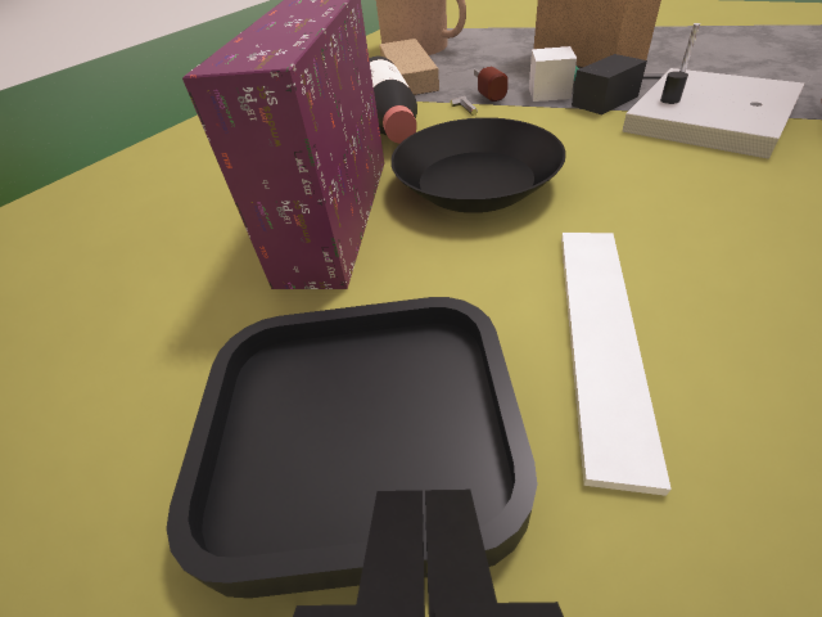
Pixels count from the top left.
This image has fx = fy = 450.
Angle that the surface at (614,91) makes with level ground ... 90°
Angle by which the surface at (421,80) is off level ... 90°
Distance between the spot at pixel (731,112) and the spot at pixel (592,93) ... 121 mm
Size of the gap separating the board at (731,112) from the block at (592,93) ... 15 mm
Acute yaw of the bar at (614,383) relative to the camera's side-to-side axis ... 80°
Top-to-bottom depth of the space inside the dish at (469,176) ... 22 mm
